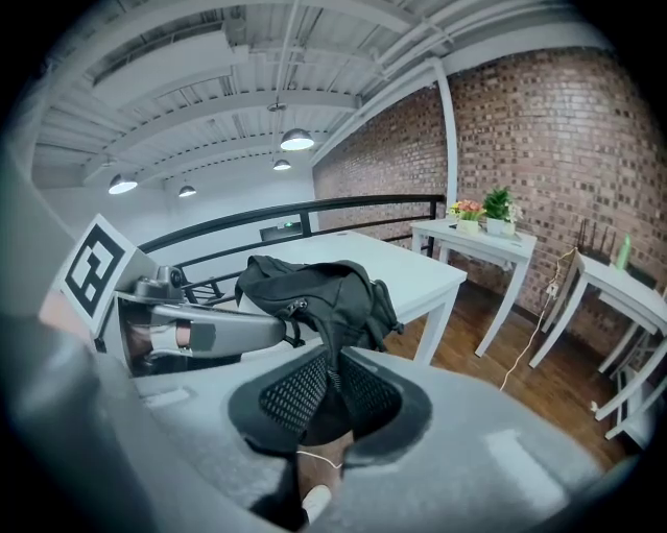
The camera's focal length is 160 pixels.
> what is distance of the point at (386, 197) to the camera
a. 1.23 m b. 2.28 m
a.
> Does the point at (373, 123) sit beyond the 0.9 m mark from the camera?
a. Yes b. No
a.
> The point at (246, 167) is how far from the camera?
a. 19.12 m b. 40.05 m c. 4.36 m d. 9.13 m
c.
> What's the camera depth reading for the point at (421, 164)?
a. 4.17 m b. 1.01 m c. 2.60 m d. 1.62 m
d.
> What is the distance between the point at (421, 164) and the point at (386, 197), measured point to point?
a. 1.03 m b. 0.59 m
a.
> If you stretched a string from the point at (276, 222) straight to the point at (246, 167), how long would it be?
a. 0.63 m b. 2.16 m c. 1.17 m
b.
